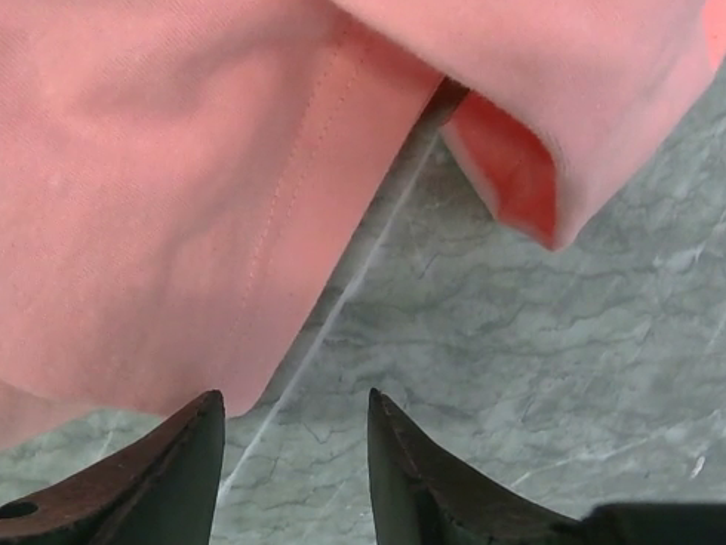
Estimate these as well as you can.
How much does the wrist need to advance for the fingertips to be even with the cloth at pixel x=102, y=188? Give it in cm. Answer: around 1.0 cm
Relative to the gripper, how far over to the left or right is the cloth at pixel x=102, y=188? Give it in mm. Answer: 35 mm left
